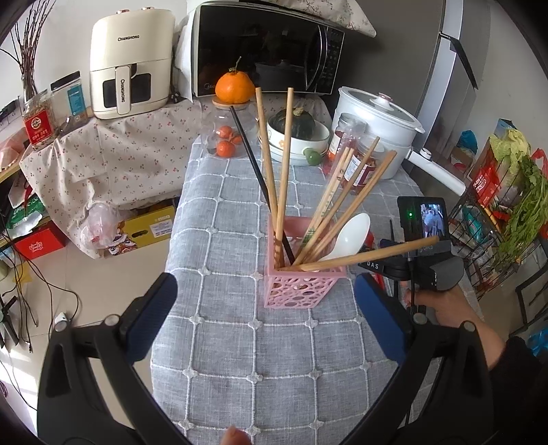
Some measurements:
closer one (the pink holder @ (301,288), point (422,184)): pink holder @ (301,288)
direct distance the pink holder @ (301,288)–point (342,73) (cm): 87.5
distance from point (312,211) to point (259,223) (cm): 10.4
